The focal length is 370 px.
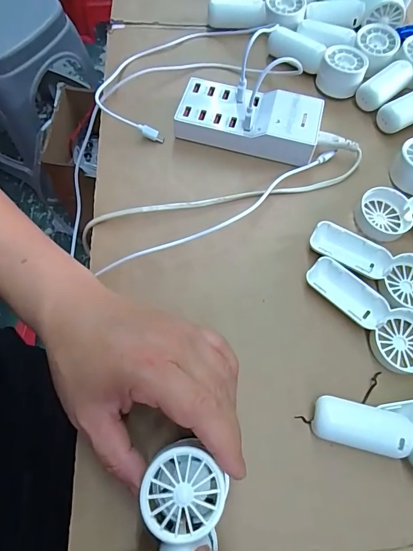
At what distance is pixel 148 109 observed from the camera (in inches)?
14.30

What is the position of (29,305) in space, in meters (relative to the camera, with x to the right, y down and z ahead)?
(-0.115, 0.019, 0.253)

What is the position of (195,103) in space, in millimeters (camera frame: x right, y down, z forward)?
(-11, -166, 352)

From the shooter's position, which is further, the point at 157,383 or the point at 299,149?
the point at 299,149

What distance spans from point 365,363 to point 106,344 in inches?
7.63

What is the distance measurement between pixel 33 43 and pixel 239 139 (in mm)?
787

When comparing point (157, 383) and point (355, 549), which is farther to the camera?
point (355, 549)

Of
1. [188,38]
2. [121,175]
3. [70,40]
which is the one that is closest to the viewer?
[121,175]

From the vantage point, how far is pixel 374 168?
359mm

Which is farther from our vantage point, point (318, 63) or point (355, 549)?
point (318, 63)

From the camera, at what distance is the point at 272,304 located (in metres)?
0.306

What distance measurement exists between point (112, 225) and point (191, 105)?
138mm

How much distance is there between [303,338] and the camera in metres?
0.298

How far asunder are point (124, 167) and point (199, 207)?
96 mm

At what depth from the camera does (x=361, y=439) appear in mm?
258

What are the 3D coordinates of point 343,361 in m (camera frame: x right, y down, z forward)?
(0.107, 0.066, 0.290)

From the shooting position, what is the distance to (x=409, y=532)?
253 millimetres

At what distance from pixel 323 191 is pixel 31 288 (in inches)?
10.13

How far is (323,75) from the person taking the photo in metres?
0.383

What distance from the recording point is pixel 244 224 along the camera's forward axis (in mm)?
330

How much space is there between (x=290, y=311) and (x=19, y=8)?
946 mm

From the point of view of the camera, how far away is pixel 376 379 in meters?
0.282

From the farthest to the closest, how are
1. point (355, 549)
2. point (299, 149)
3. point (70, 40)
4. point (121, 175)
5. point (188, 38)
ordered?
point (70, 40) > point (188, 38) > point (121, 175) > point (299, 149) > point (355, 549)
